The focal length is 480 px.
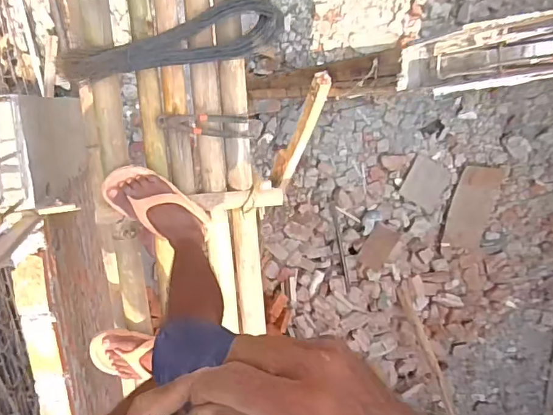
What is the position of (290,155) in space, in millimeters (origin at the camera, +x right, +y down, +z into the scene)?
(41, -211, 2024)

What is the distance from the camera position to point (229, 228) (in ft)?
3.625

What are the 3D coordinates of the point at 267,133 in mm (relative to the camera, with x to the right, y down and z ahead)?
(-74, -441, 2960)

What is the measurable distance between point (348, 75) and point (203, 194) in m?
0.714

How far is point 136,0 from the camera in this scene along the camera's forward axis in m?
0.917

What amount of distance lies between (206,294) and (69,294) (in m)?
0.775

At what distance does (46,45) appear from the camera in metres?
2.474

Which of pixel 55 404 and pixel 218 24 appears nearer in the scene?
pixel 218 24

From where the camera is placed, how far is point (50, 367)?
43.69 inches

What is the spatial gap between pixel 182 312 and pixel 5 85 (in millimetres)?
2341

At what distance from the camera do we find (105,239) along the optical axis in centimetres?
109.4

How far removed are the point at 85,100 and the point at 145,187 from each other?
0.261 metres

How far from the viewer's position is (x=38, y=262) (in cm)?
104.2

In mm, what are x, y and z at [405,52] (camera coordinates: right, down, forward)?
(283, -358, 1226)

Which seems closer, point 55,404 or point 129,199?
point 129,199

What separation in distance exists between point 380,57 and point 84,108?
748 mm

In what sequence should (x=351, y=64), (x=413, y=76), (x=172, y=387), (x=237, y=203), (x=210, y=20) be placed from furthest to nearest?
(x=351, y=64)
(x=413, y=76)
(x=237, y=203)
(x=210, y=20)
(x=172, y=387)

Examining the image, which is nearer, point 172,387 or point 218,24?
point 172,387

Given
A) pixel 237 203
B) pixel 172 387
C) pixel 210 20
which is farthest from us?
pixel 237 203

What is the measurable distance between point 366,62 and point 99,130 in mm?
818

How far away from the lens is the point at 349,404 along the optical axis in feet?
0.872

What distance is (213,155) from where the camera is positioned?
104.2cm

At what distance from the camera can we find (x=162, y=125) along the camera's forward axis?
98.8cm
